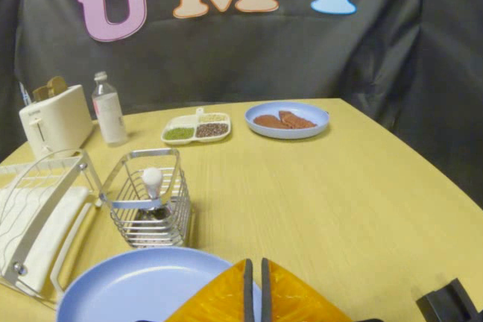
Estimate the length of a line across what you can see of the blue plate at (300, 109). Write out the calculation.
Real span ≈ 20.0 cm
Edge pixels: (246, 120), (328, 120)
Span in pixels = 328 − 246 = 82 px
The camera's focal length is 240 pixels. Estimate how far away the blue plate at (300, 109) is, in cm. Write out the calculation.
Distance from the camera = focal length × real span ÷ span in pixels = 240 × 20.0 ÷ 82 = 58.5 cm
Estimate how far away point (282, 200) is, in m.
0.352
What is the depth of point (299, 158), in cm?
45.5
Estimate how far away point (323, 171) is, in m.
0.418
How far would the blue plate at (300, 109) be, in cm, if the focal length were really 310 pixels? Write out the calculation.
Distance from the camera = focal length × real span ÷ span in pixels = 310 × 20.0 ÷ 82 = 75.6 cm
